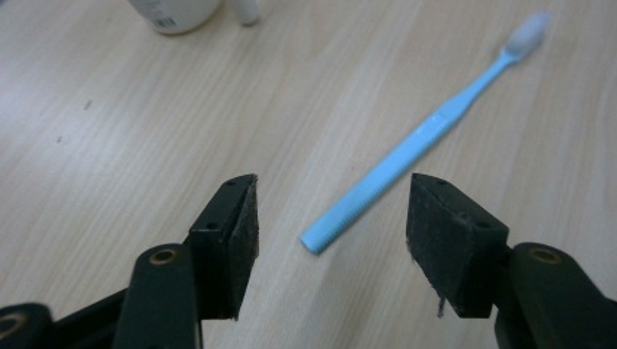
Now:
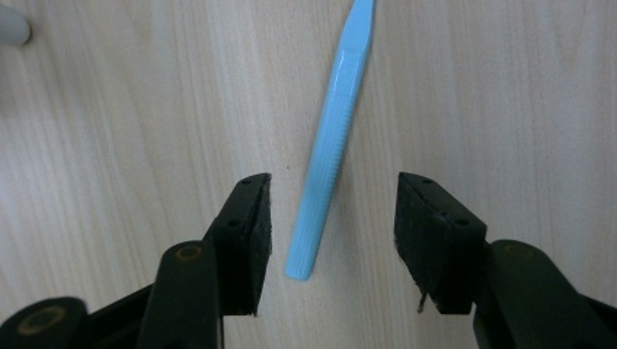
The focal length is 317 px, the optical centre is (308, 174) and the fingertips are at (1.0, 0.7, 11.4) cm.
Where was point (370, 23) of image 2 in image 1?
[465, 107]
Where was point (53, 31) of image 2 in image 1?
[266, 26]
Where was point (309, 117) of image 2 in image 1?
[388, 144]
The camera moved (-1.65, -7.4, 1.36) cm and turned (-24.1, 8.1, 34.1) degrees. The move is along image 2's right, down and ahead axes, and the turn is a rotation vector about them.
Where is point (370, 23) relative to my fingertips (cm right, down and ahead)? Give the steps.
Match in image 1: (465, 107)
Lens distortion: small
Without the rotation = (465, 107) rotated by (24.1, -8.1, -34.1) degrees = (327, -128)
Parallax in y = -128 − 23 = -151 px
Pixels from centre = -128 − 174 = -302 px
Depth = (focal length × move down − pixels from centre × move ahead) / parallax = (317 × (-7.4) − (-302) × 1.36) / (-151) = (-2345.8 − (-410.72)) / (-151) = -1935.08 / (-151) = 12.8 cm
Right of the camera = (x − centre x) × depth / focal length = (370 − 308) × 12.8 / 317 = 2.5 cm
Down from the camera = (y − centre y) × depth / focal length = (23 − 174) × 12.8 / 317 = -6.1 cm
From the fingertips = (right, down, depth) − fingertips = (2.5, -6.1, 12.8) − (1.0, 0.7, 11.4) = (1.5, -6.8, 1.4) cm
Is that point where the fingertips would close? no
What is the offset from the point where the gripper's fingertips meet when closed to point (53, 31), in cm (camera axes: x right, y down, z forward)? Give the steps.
Match in image 1: (266, 26)
Lens distortion: small
Without the rotation = (266, 26) rotated by (24.1, -8.1, -34.1) degrees = (40, -102)
Parallax in y = -102 − 31 = -133 px
Pixels from centre = -102 − 174 = -276 px
Depth = (focal length × move down − pixels from centre × move ahead) / parallax = (317 × (-7.4) − (-276) × 1.36) / (-133) = (-2345.8 − (-375.36)) / (-133) = -1970.44 / (-133) = 14.8 cm
Right of the camera = (x − centre x) × depth / focal length = (53 − 308) × 14.8 / 317 = -11.9 cm
Down from the camera = (y − centre y) × depth / focal length = (31 − 174) × 14.8 / 317 = -6.7 cm
From the fingertips = (right, down, depth) − fingertips = (-11.9, -6.7, 14.8) − (1.0, 0.7, 11.4) = (-12.9, -7.4, 3.4) cm
Is that point where the fingertips would close? no
